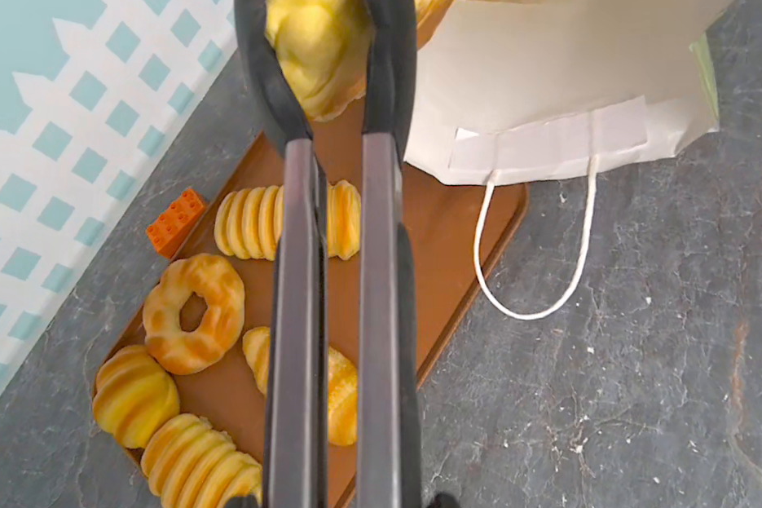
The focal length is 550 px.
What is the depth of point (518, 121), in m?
0.423
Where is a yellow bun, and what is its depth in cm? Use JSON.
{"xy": [321, 19], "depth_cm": 15.5}
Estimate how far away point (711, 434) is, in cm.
35.3
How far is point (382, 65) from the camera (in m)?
0.130
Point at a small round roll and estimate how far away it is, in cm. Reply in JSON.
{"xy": [135, 396], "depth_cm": 46.7}
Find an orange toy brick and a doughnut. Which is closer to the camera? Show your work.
Orange toy brick: at (176, 221), depth: about 55.1 cm
Doughnut: at (172, 331), depth: about 49.8 cm
Depths: 49.8 < 55.1
Closer: doughnut
